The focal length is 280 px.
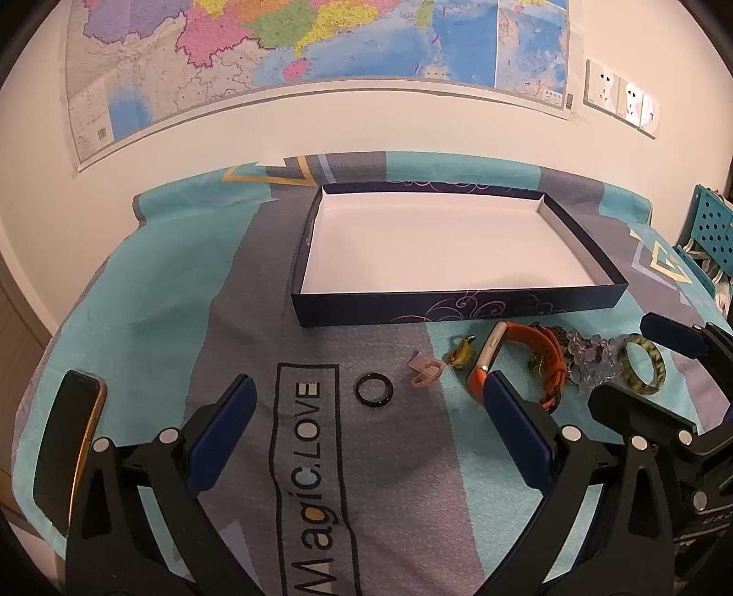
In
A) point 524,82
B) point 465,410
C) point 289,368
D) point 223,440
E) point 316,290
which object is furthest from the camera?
point 524,82

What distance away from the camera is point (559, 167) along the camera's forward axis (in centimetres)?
36.6

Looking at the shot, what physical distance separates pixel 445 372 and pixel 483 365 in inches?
1.15

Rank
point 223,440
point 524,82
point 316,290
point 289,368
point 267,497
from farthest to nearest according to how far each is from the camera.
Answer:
point 524,82
point 316,290
point 289,368
point 267,497
point 223,440

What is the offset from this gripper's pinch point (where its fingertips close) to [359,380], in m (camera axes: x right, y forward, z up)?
(-0.005, 0.036, -0.017)

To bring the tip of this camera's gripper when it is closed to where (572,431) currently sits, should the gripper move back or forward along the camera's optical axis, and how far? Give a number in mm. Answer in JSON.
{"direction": "back", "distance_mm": 69}

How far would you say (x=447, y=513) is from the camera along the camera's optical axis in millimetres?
107

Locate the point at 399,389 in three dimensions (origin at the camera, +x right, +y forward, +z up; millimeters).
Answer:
(19, 163, -57)

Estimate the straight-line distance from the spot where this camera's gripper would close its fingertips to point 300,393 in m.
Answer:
0.06

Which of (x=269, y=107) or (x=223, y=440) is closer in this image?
(x=223, y=440)

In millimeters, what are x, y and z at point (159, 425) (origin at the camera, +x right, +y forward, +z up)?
(-139, 133, -86)

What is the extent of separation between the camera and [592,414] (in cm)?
8.2

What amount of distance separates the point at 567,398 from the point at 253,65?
49.4cm

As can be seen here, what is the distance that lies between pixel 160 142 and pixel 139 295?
283mm

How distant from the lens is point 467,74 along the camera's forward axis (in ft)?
0.93

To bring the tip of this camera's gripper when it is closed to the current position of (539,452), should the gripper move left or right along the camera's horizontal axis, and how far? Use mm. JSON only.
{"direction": "right", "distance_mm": 49}

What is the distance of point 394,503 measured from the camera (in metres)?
0.11

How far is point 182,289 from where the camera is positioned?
0.744 feet

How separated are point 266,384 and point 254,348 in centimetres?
3.1

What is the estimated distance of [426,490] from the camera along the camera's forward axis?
11.8 cm

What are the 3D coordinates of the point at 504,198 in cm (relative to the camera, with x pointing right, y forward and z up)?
(17.9, 32.4, 12.8)

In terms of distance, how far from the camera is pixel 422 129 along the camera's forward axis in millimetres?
344

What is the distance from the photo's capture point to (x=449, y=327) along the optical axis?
19.7cm

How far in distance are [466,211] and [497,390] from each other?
0.884ft

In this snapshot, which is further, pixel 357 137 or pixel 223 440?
pixel 357 137

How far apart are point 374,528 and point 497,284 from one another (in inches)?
8.09

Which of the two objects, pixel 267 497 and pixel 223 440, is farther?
pixel 267 497
